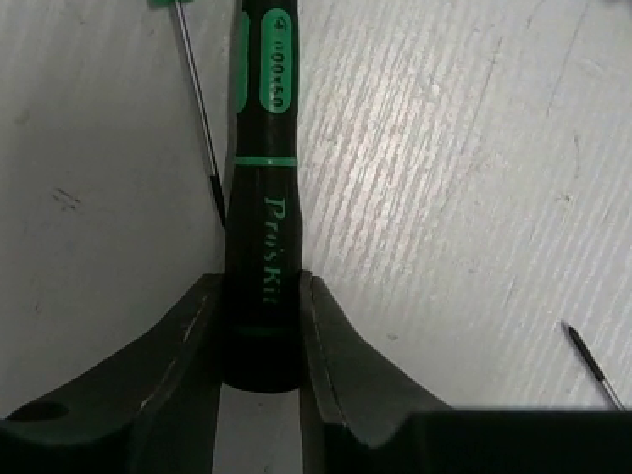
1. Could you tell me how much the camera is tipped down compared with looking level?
Approx. 80°
